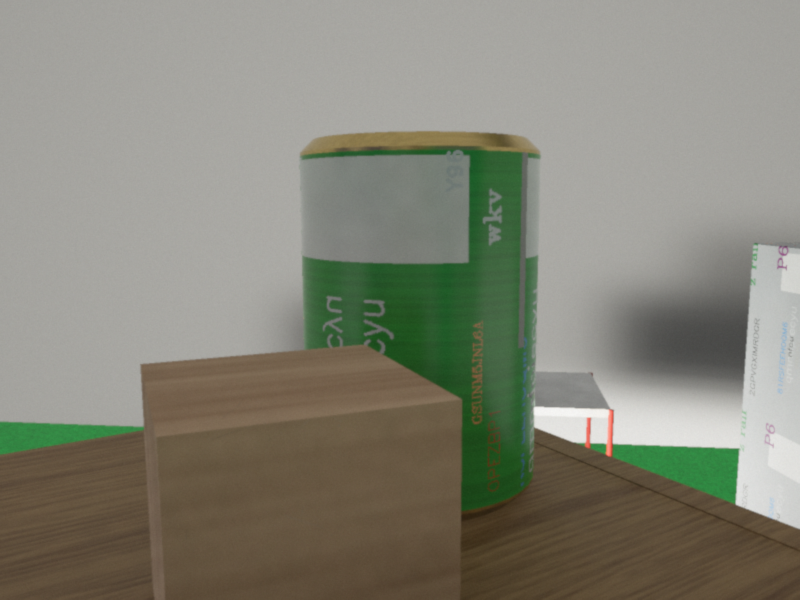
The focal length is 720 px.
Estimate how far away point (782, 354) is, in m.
0.53
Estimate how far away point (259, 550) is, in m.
0.12
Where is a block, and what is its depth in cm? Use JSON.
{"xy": [301, 478], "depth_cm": 12.5}
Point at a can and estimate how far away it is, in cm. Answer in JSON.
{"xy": [434, 278], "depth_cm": 19.1}
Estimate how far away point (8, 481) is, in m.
0.24
